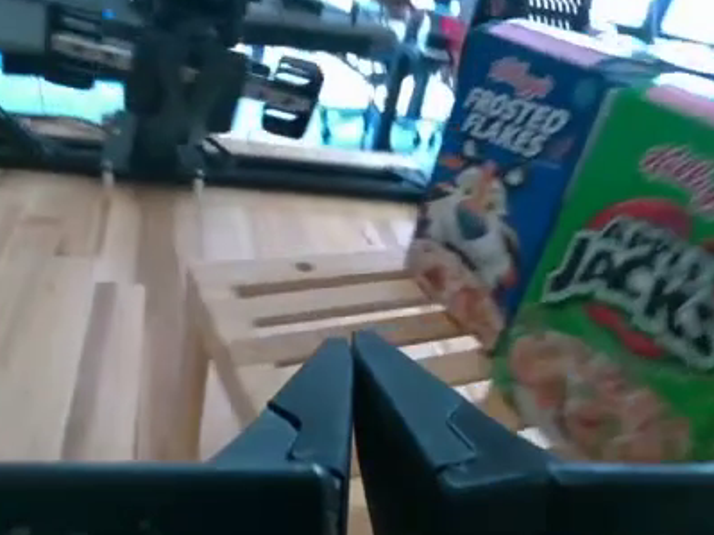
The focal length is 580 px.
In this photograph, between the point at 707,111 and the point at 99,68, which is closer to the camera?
the point at 707,111

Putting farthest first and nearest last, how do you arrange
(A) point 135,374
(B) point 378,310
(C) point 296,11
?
1. (C) point 296,11
2. (A) point 135,374
3. (B) point 378,310

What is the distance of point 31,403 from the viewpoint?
14.70 inches

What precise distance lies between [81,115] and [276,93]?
0.530 meters

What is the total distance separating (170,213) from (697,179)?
56.3 centimetres

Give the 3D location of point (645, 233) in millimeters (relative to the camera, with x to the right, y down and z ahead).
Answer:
(84, -10, 179)

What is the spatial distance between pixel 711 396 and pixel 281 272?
0.173m

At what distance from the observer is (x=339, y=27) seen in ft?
3.622

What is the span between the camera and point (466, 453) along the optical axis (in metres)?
0.063

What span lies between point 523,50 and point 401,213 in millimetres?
556

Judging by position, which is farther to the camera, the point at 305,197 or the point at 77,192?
the point at 305,197

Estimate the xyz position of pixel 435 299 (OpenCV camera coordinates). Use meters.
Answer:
(0.036, 0.015, 0.281)

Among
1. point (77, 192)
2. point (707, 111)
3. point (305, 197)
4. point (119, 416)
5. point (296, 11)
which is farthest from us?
point (296, 11)

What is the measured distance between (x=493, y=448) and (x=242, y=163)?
73.1 cm

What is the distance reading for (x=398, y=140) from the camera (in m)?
3.583

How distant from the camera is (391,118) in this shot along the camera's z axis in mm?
2796

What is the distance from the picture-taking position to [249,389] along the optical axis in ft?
0.669

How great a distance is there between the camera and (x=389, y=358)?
9.1cm

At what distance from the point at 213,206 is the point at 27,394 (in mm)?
340

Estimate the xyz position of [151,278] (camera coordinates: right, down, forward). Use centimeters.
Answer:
(-19.2, 1.0, 52.5)

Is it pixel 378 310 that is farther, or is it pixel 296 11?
pixel 296 11

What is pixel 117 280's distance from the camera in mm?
512

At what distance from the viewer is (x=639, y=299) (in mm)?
181
